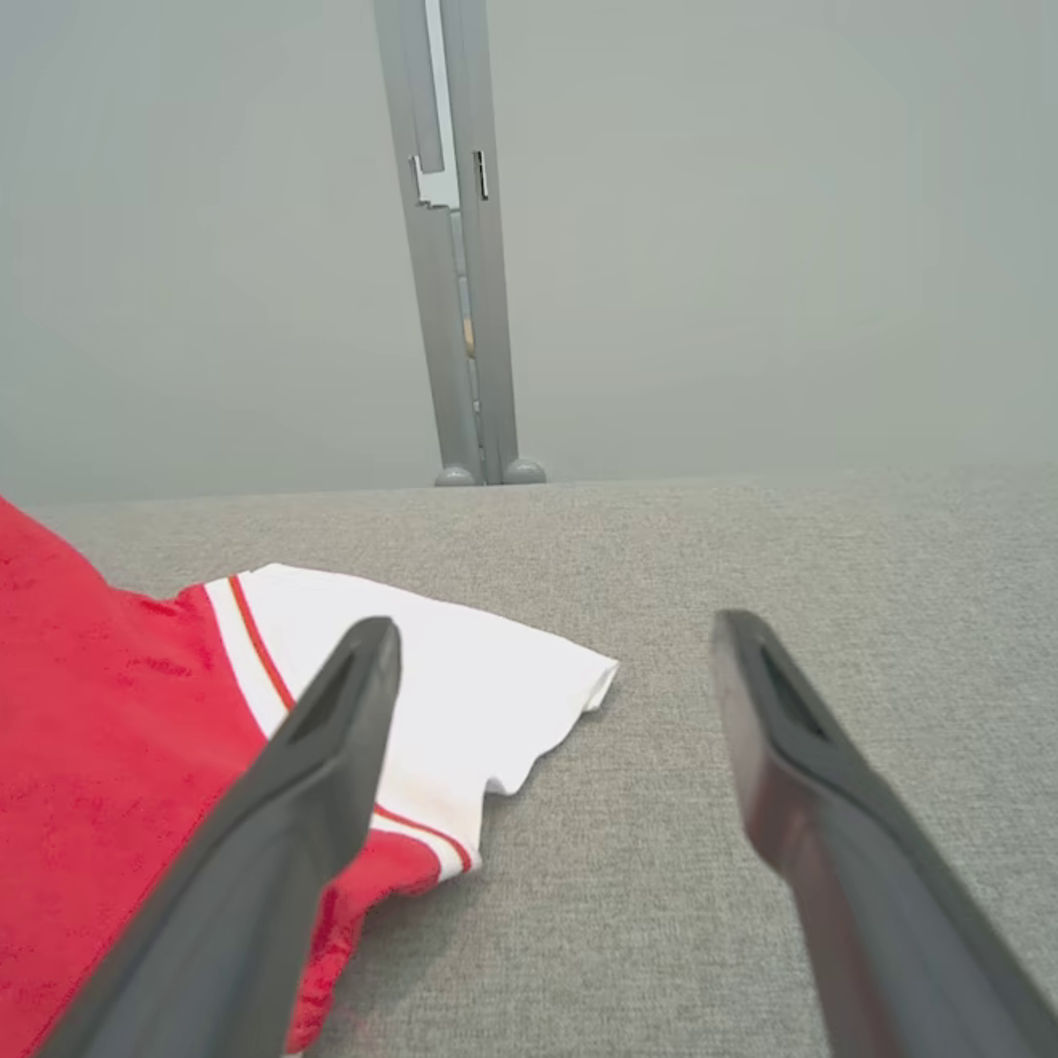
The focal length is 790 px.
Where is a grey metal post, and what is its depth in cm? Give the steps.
Pixel: (456, 241)
Edges: (409, 248), (502, 236)
Span in the image = sqrt((502 - 409)^2 + (248 - 236)^2) = 94 px
Real span ≈ 7.6 cm
Depth = focal length * real span / span in the image = 790 * 7.6 / 94 = 63.9 cm
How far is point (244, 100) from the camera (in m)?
0.594
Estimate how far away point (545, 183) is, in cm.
62.3
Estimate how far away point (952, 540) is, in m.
0.352
